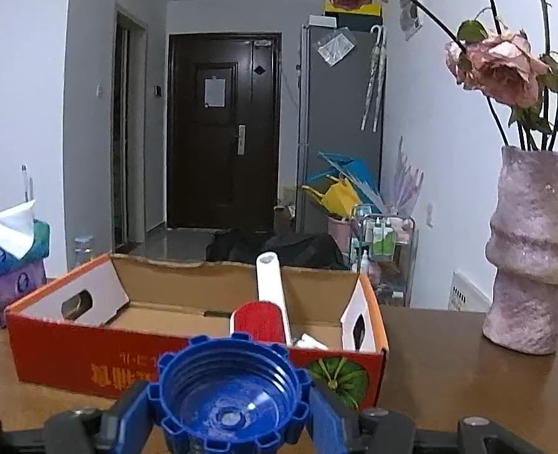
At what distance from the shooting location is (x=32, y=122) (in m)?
2.555

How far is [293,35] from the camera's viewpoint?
4510 millimetres

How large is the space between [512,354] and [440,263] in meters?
1.226

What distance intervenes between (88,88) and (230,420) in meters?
3.233

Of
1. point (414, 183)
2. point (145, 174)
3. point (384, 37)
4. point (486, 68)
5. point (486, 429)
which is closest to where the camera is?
point (486, 429)

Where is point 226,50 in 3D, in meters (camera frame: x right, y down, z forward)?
(-0.504, -1.848, 4.564)

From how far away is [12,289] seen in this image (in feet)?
1.660

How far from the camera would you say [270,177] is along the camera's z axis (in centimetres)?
479.0

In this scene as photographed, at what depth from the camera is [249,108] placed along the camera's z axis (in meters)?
4.673

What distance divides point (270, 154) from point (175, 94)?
118.6 cm

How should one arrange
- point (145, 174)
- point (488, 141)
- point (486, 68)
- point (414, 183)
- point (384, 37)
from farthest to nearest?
point (145, 174)
point (384, 37)
point (414, 183)
point (488, 141)
point (486, 68)

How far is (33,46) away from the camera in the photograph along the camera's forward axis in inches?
97.26

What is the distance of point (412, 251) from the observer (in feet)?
6.581

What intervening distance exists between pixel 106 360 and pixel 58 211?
2625mm

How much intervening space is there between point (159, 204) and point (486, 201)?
392.5 centimetres

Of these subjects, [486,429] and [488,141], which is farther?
[488,141]

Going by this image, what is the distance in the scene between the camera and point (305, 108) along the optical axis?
9.778 ft

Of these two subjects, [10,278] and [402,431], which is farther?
[10,278]

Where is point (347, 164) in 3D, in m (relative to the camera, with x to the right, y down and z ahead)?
(0.400, -0.369, 2.677)

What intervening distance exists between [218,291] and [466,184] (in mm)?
1162

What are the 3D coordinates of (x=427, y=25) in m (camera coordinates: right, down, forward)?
(0.682, -0.916, 1.885)

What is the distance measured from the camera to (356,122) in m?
2.996
